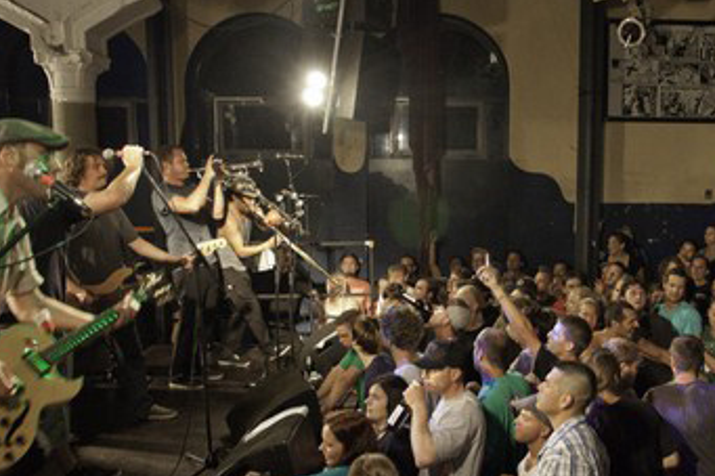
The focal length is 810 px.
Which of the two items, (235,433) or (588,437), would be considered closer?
(588,437)

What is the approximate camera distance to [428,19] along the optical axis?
946cm

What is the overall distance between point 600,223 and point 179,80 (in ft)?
18.2

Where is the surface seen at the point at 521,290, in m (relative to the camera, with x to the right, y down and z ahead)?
(1.27, 0.41, 6.11)

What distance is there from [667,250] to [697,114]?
180cm

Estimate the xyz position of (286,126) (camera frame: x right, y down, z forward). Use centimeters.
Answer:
(-86, -140, 1071)

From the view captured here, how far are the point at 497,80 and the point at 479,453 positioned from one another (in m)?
7.77

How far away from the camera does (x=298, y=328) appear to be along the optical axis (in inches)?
391

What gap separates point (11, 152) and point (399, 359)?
2083 mm

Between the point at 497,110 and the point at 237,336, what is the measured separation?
14.2 feet

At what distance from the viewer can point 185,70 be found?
10.5 metres

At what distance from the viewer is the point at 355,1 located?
734 cm

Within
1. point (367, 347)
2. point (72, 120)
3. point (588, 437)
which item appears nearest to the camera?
point (588, 437)

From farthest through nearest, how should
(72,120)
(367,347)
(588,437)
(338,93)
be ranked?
(72,120) → (338,93) → (367,347) → (588,437)

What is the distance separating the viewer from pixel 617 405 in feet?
11.3

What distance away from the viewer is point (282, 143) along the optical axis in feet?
35.1

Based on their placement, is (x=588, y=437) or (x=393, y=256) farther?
(x=393, y=256)

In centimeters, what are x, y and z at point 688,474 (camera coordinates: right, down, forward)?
(165, 118, 379)

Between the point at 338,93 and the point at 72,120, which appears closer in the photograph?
the point at 338,93

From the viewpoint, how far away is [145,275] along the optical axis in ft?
16.8

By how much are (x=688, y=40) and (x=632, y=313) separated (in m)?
6.40

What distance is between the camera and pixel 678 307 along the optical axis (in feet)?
18.3

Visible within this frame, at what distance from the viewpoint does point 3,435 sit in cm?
371
